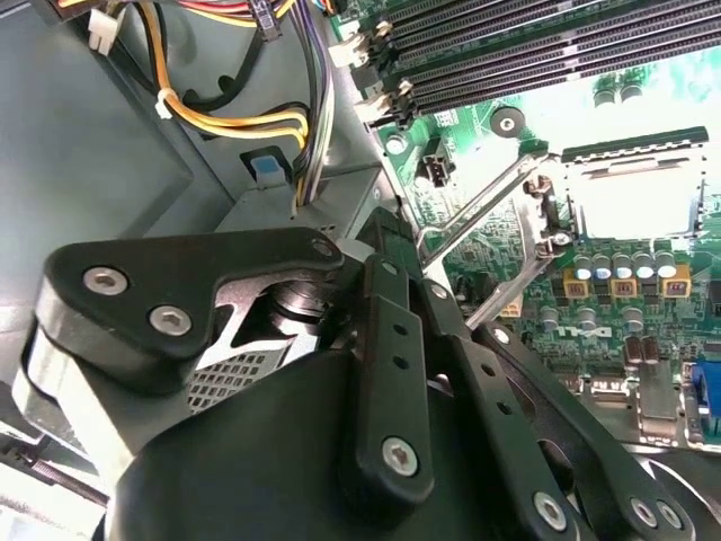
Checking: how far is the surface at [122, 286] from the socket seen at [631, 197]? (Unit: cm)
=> Approximately 15.9cm
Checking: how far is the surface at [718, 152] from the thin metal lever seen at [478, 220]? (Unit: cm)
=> Approximately 8.1cm
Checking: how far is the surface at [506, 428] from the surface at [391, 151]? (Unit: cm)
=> Approximately 12.7cm
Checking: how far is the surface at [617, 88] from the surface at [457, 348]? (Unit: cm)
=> Approximately 10.1cm
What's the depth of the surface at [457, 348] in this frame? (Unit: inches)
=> Approximately 3.9in
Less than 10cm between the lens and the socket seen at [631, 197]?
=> No
